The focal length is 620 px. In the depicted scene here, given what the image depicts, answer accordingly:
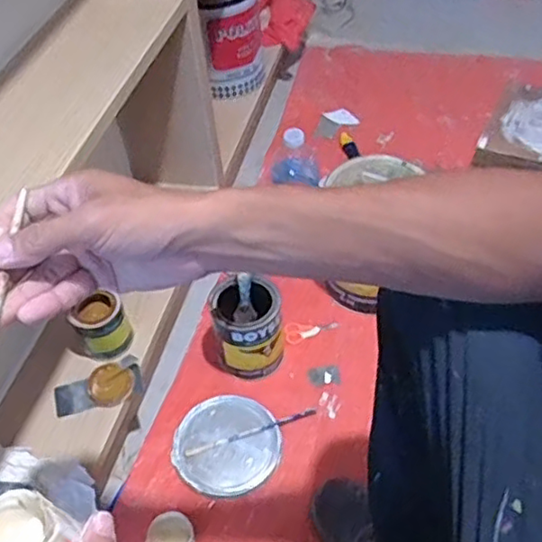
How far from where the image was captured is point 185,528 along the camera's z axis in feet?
2.575

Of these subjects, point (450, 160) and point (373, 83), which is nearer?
point (450, 160)

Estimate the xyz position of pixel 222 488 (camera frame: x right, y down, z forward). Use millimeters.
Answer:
(-66, 295, 841)

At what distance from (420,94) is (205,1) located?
595 millimetres

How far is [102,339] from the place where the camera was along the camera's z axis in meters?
0.822

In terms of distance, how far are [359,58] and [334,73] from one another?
0.230ft

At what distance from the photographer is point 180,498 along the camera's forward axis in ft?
2.719

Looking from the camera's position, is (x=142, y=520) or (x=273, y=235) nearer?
(x=273, y=235)

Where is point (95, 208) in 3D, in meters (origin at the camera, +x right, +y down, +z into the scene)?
(-0.101, -0.036, 0.354)

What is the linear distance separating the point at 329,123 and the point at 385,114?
0.413 ft

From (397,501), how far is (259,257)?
372 millimetres

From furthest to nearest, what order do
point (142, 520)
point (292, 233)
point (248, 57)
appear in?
point (248, 57) > point (142, 520) > point (292, 233)

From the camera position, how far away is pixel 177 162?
107.6 cm

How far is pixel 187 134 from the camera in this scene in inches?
40.40

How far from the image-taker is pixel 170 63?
0.918 metres

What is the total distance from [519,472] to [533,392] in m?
0.055

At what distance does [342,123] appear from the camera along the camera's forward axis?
139.9cm

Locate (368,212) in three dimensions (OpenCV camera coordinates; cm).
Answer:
(5.9, -3.6, 37.9)

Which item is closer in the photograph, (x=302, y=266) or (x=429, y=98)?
(x=302, y=266)

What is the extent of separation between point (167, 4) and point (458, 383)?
2.163 feet

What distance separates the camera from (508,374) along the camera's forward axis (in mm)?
410

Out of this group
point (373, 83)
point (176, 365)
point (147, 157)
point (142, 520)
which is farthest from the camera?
point (373, 83)

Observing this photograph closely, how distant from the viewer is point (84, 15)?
869 millimetres
